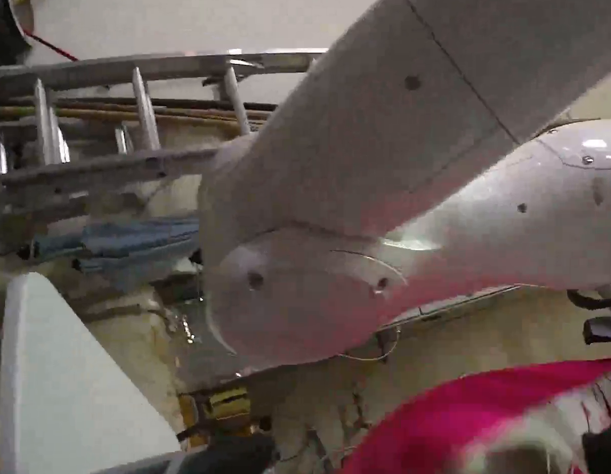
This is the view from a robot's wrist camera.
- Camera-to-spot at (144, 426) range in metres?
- about 0.67 m
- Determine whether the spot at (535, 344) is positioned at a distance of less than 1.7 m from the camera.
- no
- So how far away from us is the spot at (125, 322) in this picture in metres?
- about 1.87 m
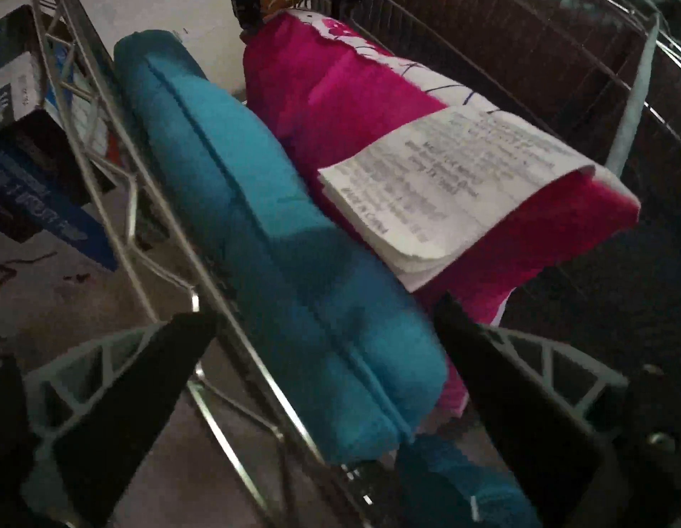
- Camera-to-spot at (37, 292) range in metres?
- about 0.34 m
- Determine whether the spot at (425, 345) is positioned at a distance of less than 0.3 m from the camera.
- yes
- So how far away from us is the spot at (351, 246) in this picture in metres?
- about 0.18 m
